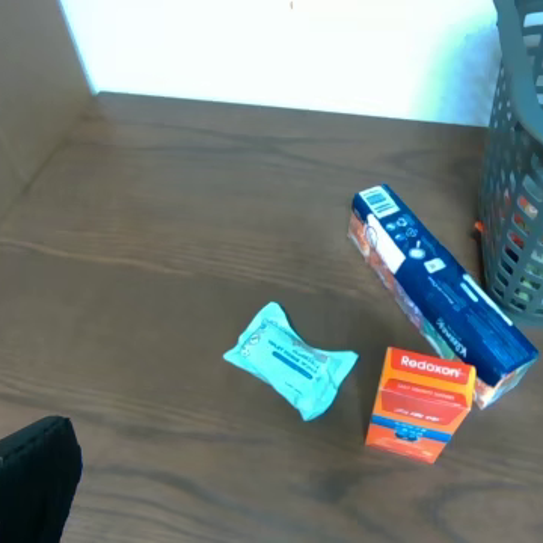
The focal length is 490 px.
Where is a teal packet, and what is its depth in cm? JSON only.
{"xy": [303, 370], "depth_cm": 48.7}
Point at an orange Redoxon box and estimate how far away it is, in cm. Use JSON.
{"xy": [424, 397], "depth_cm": 36.3}
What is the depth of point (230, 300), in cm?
58.4
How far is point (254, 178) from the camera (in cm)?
70.6
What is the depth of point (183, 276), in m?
0.61
